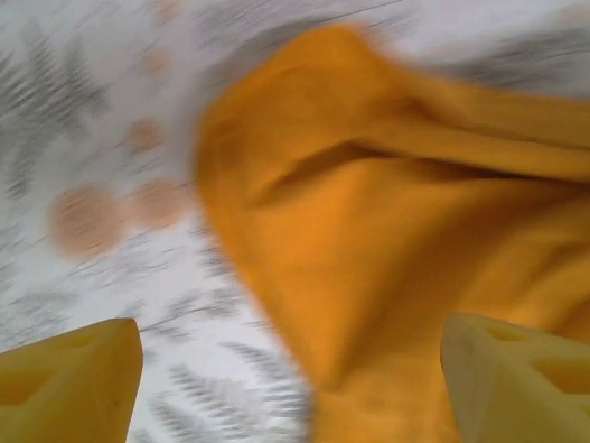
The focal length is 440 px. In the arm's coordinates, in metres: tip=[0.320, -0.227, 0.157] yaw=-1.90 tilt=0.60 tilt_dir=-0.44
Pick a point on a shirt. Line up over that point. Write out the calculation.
Shirt: at (391, 197)
Going straight down, the gripper lands at: (270, 278)
Offset right in the picture ≈ 0.067 m
Offset up in the picture ≈ 0.042 m
Picture right, in the arm's axes = (cos(yaw), sin(yaw)) = (cos(-1.90), sin(-1.90)) = (-0.323, -0.946)
Picture up, in the arm's axes = (-sin(yaw), cos(yaw)) = (0.946, -0.323)
Move = offset right × picture right + offset up × picture up = 0.067 × (-0.323, -0.946) + 0.042 × (0.946, -0.323) = (0.018, -0.077) m
Goal = tip + move = (0.320, -0.227) + (0.018, -0.077) = (0.338, -0.304) m
Length of the move = √(0.018² + (-0.077)²) = 0.079 m
Lined up to begin with (within 0.02 m)? 0.079 ≥ 0.02, so no
